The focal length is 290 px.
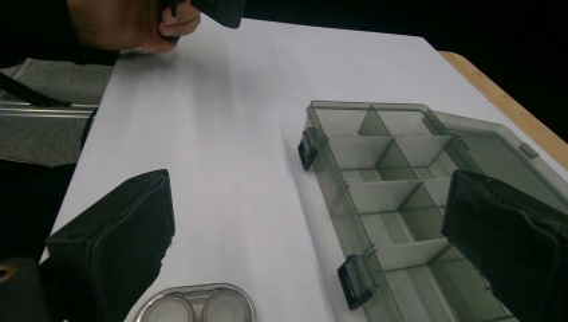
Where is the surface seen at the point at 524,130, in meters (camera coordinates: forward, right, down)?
(0.417, 0.347, -0.043)

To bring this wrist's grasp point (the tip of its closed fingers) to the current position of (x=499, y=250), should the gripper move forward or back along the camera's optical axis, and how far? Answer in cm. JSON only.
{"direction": "back", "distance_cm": 4.3}

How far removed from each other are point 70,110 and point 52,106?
0.186 ft

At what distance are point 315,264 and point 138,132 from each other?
192mm

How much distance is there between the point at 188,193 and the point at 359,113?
176mm

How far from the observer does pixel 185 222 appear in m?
0.211

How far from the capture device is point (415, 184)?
0.221m

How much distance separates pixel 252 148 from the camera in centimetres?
27.4

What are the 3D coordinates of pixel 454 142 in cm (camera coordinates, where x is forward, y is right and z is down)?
(26.6, 15.7, -1.6)

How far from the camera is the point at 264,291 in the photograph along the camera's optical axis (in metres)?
0.188

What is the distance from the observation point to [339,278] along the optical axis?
19.8 centimetres

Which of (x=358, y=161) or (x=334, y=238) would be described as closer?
(x=334, y=238)

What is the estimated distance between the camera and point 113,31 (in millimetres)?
289

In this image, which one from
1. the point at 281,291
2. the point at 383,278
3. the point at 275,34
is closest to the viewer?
the point at 383,278

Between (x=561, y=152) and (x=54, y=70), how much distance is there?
1733mm

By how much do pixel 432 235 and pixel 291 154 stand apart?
0.134m

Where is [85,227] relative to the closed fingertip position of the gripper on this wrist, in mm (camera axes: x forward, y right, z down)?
(-54, -49, 7)

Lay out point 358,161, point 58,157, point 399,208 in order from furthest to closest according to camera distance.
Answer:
point 58,157 > point 358,161 > point 399,208

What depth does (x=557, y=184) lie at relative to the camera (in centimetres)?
30.8

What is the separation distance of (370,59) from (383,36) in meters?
0.105

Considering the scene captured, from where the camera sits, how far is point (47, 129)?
1031 millimetres

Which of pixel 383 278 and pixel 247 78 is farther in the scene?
pixel 247 78

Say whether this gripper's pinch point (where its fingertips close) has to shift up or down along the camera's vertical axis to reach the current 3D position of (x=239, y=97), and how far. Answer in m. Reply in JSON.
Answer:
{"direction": "up", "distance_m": 0.077}

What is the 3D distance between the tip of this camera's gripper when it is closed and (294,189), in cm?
13.8

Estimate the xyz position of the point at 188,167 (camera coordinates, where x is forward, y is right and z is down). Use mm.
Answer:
(245, -80, 5)

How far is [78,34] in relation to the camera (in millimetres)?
289

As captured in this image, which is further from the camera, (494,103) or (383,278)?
(494,103)
